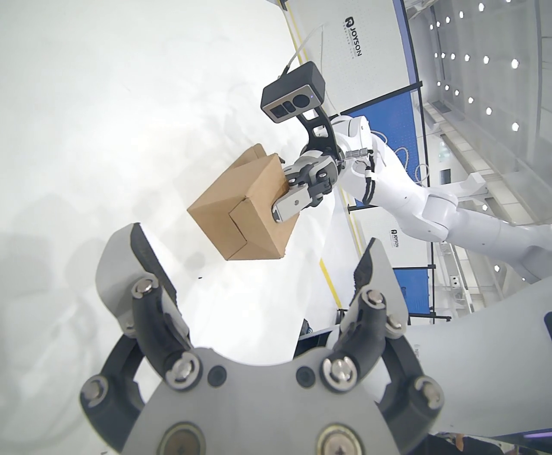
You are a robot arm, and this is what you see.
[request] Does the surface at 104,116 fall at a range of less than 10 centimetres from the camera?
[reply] no
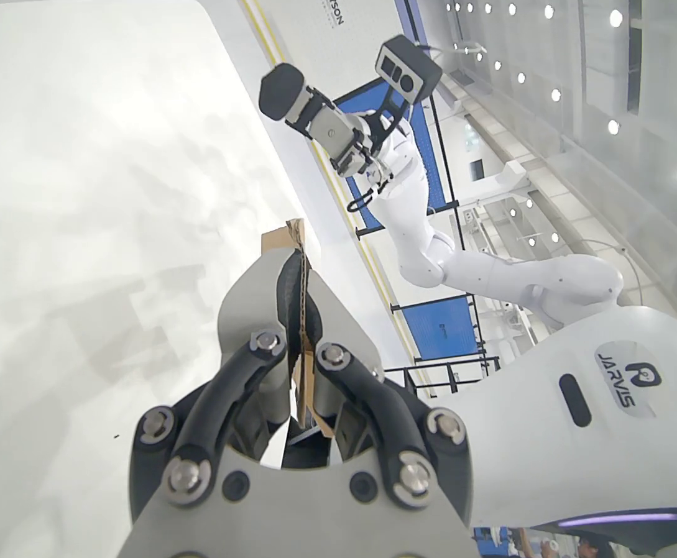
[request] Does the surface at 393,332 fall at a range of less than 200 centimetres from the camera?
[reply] no
